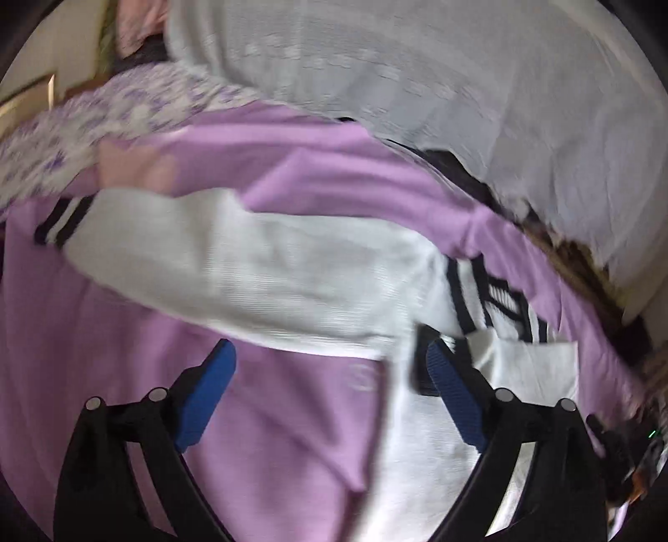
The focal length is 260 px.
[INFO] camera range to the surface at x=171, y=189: 0.21 meters
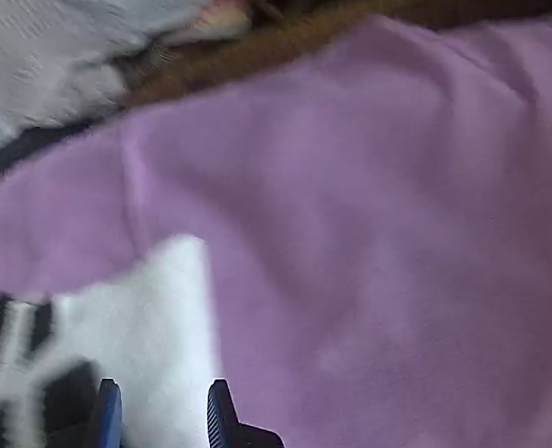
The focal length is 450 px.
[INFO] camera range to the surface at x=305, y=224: 0.22 meters
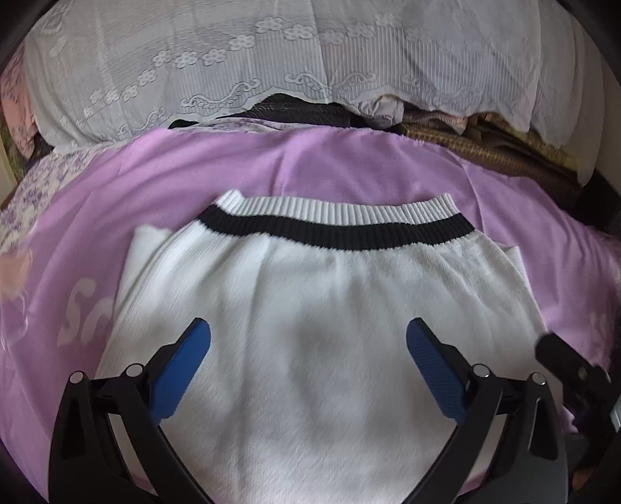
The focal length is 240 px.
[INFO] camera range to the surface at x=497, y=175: 0.29 meters
